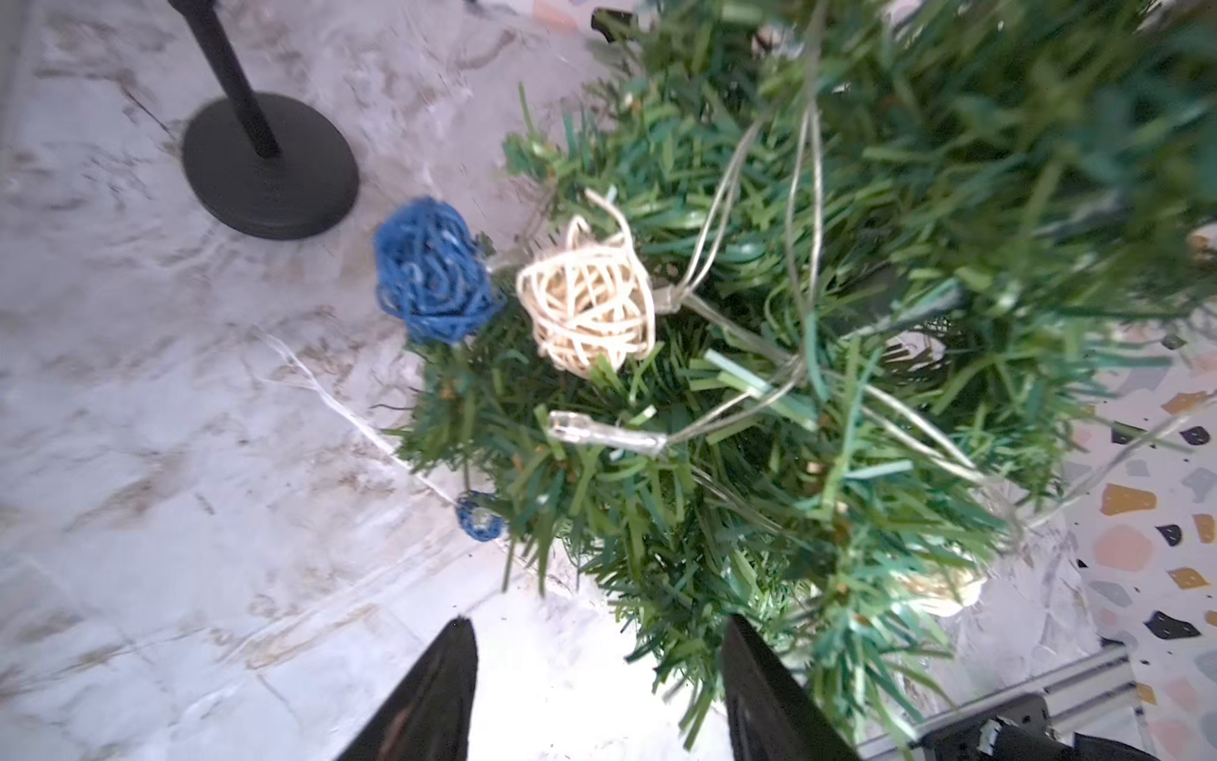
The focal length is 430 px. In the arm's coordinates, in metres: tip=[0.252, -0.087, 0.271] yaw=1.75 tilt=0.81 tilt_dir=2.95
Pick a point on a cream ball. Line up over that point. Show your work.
Cream ball: at (586, 304)
Where the gripper would land: (479, 557)
Gap right in the picture: about -0.010 m (measured in the arm's xy plane; from this camera angle, the point appears right of the landing spot)
Gap up in the picture: about 0.066 m
Picture right, in the arm's axes = (cos(yaw), sin(yaw)) = (cos(1.75), sin(1.75)) = (-0.178, 0.984)
Picture up, in the arm's axes = (-sin(yaw), cos(yaw)) = (-0.984, -0.178)
Move = gap right * picture right + gap up * picture up = -0.010 * (-0.178, 0.984) + 0.066 * (-0.984, -0.178) = (-0.063, -0.022) m
New position = tip + move = (0.252, -0.087) + (-0.063, -0.022) = (0.189, -0.109) m
Distance to move = sqrt((-0.063)^2 + (-0.022)^2) = 0.067 m
Lined up to begin with (within 0.02 m)? 0.067 >= 0.02, so no
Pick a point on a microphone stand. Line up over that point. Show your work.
Microphone stand: at (270, 171)
Where the gripper would land: (479, 557)
Gap right in the picture: about -0.175 m
Gap up in the picture: about 0.262 m
Picture right, in the arm's axes = (cos(yaw), sin(yaw)) = (cos(1.75), sin(1.75)) = (-0.178, 0.984)
Picture up, in the arm's axes = (-sin(yaw), cos(yaw)) = (-0.984, -0.178)
Move = gap right * picture right + gap up * picture up = -0.175 * (-0.178, 0.984) + 0.262 * (-0.984, -0.178) = (-0.227, -0.219) m
New position = tip + move = (0.252, -0.087) + (-0.227, -0.219) = (0.025, -0.306) m
Distance to move = sqrt((-0.227)^2 + (-0.219)^2) = 0.315 m
Lined up to begin with (within 0.02 m)? 0.315 >= 0.02, so no
